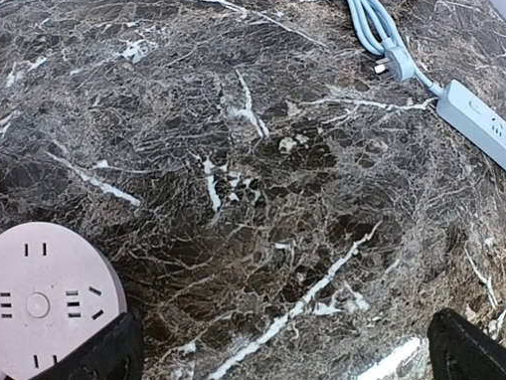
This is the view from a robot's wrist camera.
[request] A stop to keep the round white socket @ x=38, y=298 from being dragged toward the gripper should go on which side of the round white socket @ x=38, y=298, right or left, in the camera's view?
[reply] right
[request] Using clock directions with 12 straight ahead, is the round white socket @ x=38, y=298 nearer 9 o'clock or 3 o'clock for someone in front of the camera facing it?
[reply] 3 o'clock
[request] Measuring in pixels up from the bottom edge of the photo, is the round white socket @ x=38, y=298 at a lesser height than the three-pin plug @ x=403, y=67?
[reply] yes
